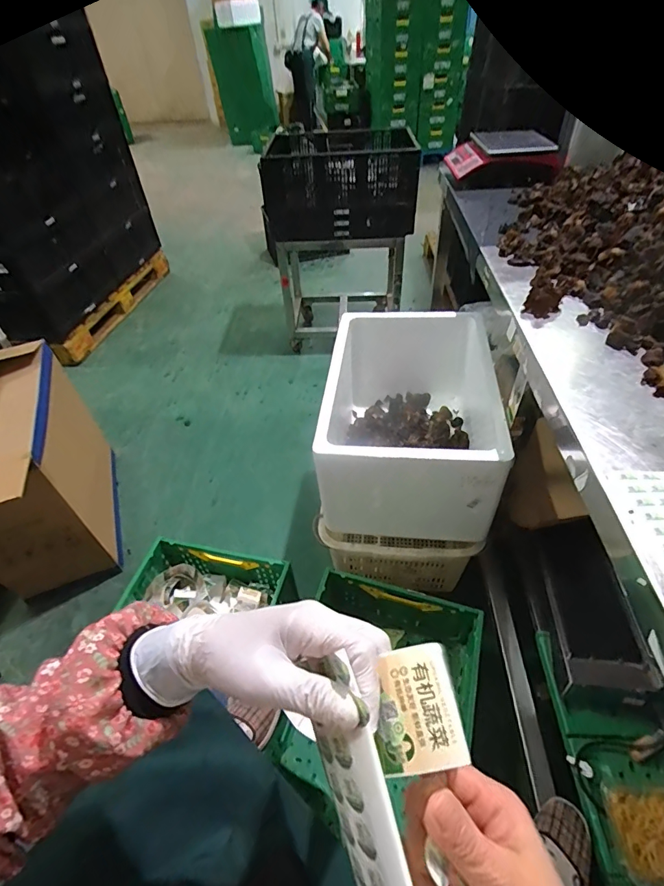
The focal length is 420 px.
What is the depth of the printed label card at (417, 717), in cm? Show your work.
Endpoints: (398, 648), (429, 774)
Actual size ≈ 7.3 cm
Apparent size = √((429 - 398)² + (774 - 648)²) = 130 px
Depth = focal length × actual size / apparent size = 420 × 7.3 / 130 = 23.6 cm
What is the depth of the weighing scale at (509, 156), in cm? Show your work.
Endpoints: (443, 162), (561, 157)
Actual size ≈ 39.1 cm
Apparent size = √((561 - 443)² + (162 - 157)²) = 118 px
Depth = focal length × actual size / apparent size = 420 × 39.1 / 118 = 139.2 cm
